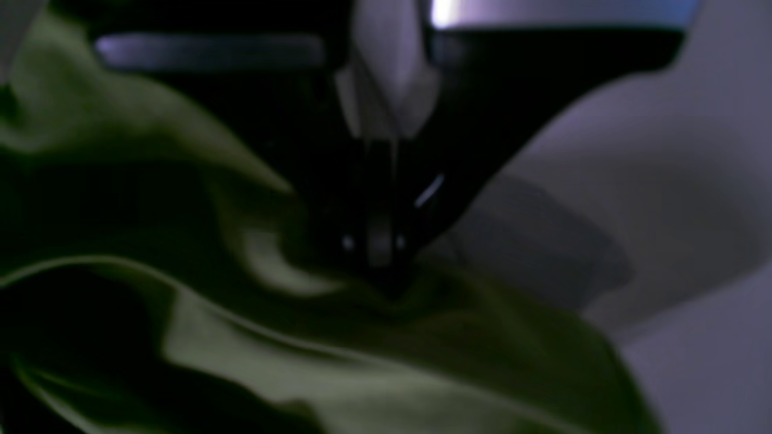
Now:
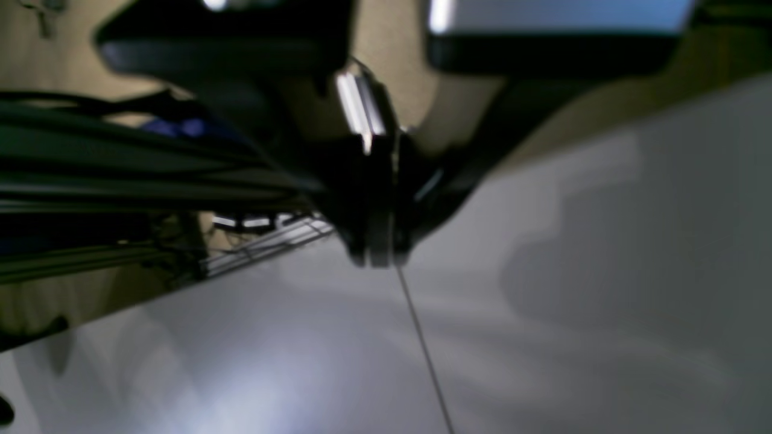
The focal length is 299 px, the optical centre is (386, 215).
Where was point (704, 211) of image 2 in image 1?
out of view
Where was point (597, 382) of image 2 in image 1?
out of view
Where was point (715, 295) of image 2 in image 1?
out of view
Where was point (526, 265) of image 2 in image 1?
out of view
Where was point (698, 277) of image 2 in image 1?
out of view
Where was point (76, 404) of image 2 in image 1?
out of view
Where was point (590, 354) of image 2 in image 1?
out of view
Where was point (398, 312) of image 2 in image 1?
out of view
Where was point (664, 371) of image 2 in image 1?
out of view
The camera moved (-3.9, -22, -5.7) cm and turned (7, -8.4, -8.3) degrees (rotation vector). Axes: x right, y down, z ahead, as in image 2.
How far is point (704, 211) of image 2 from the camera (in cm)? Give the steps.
Same point in image 1: out of view, so can't triangulate
Depth ≈ 14.1 cm
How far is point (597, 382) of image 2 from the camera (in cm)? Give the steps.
Same point in image 1: out of view, so can't triangulate
Depth ≈ 15.2 cm
